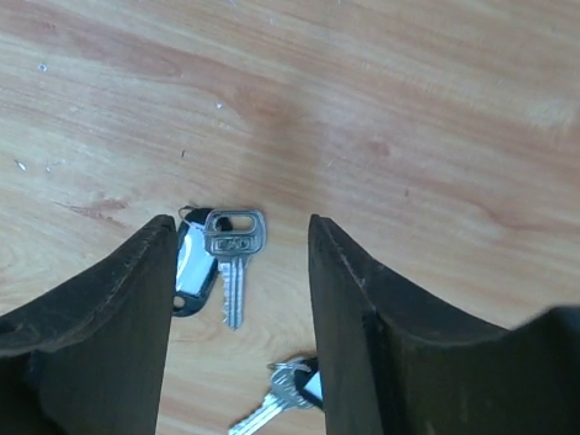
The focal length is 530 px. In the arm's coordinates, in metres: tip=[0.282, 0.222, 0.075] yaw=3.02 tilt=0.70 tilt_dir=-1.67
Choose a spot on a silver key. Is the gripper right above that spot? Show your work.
Silver key: at (234, 244)
Where the gripper would land: (232, 182)
Error right in the image: about 0.000 m
Error up in the image: about -0.025 m
Image right, in the arm's axes = (cos(yaw), sin(yaw)) = (cos(3.02), sin(3.02)) = (-0.993, 0.121)
Image up, in the arm's axes = (-sin(yaw), cos(yaw)) = (-0.121, -0.993)
Move = error right * image right + error up * image up = 0.000 * (-0.993, 0.121) + (-0.025) * (-0.121, -0.993) = (0.003, 0.025) m
Goal = tip + move = (0.282, 0.222) + (0.003, 0.025) = (0.285, 0.247) m
Distance to move = sqrt(0.003^2 + 0.025^2) = 0.025 m
Lined up (within 0.02 m)? 0.025 >= 0.02, so no
